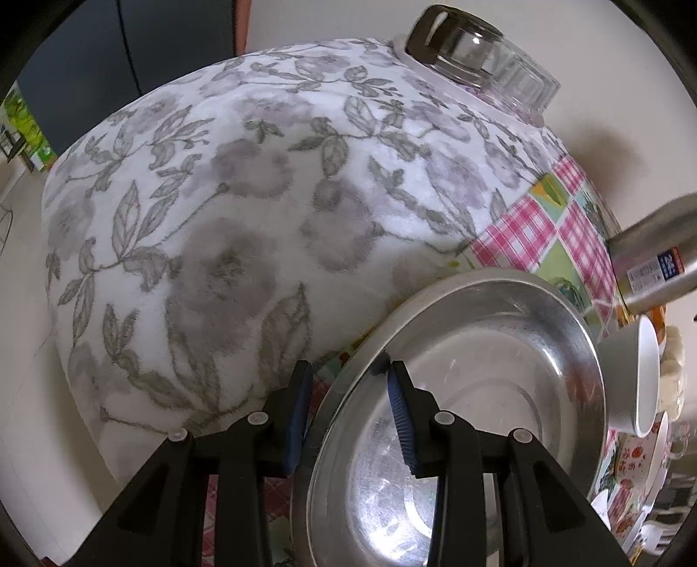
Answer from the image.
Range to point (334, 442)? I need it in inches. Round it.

Close to 4 in.

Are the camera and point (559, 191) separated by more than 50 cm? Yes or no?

No.

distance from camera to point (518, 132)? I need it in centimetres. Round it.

Looks like 25 cm.

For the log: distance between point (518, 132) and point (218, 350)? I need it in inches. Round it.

They're about 16 in apart.

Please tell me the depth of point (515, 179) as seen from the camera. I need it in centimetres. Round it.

I'd say 21 cm.

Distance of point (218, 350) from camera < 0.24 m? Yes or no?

Yes.

